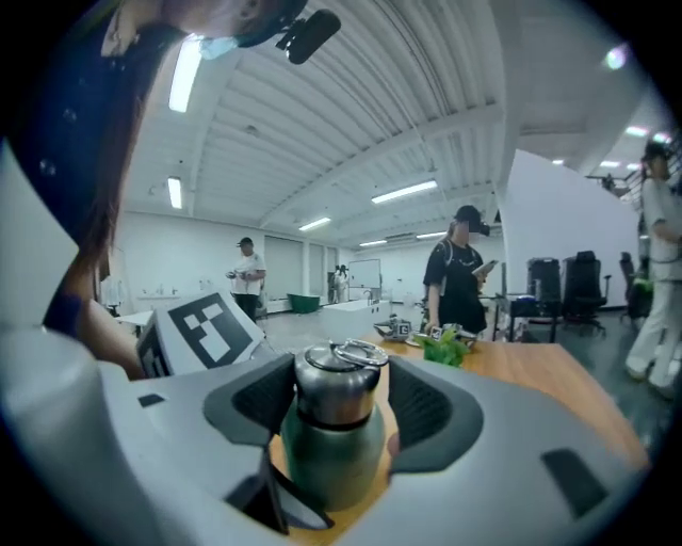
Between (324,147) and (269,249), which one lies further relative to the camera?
(269,249)

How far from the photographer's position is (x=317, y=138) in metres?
1.558

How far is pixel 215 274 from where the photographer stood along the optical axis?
3.275 metres

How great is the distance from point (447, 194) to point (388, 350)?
3.458m

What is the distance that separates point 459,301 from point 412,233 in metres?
4.193

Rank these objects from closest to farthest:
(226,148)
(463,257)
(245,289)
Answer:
(463,257) → (226,148) → (245,289)

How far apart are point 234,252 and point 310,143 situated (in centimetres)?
323.7

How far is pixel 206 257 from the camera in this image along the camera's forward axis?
3.133 m

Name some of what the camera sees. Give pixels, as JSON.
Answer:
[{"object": "silver lid", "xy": [335, 389]}, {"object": "ring", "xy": [357, 355]}]

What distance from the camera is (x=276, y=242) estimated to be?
14.488 feet

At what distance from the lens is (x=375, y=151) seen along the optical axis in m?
1.739

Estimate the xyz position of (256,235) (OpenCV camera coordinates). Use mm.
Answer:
(-2332, -1079, 3983)

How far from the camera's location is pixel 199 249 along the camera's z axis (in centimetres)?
303.4

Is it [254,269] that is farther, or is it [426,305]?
[254,269]

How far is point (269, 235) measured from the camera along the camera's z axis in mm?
4244

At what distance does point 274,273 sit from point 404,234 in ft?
13.237

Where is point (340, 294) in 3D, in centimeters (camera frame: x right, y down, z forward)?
(-5.8, 56.5, 452.6)

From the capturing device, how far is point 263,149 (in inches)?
63.56
